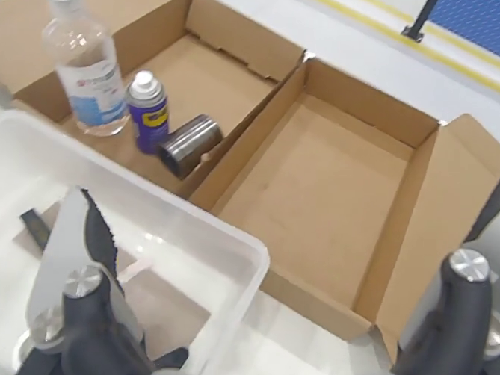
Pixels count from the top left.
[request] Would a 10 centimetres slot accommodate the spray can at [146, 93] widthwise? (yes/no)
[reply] yes
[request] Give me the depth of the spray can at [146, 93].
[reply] The depth is 376 millimetres.
